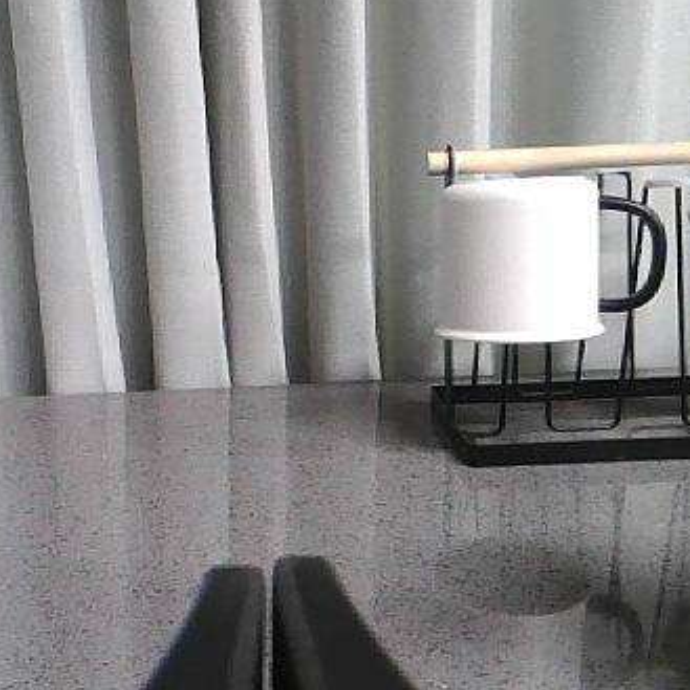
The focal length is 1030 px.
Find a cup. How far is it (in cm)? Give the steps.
Location: (516, 275)
Edges: (550, 177), (550, 340)
Span in the image = 340 - 177 = 163 px
Physical span: about 8.7 cm
Depth = focal length * physical span / span in the image = 1030 * 8.7 / 163 = 55.0 cm
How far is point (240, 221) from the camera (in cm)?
74.8
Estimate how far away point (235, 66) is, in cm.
71.7
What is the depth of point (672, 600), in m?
0.429
